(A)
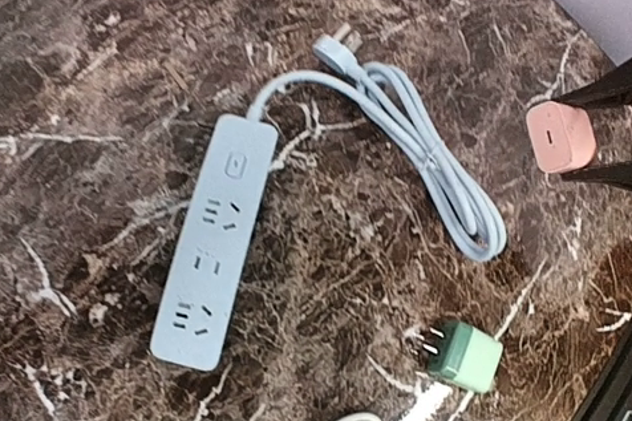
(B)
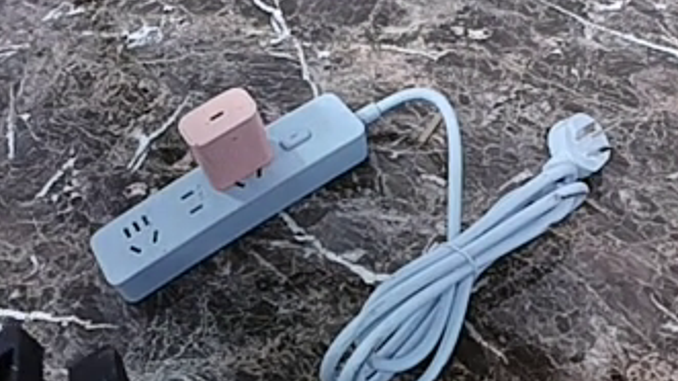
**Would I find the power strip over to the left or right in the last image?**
Left.

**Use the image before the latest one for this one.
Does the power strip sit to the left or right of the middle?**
Left.

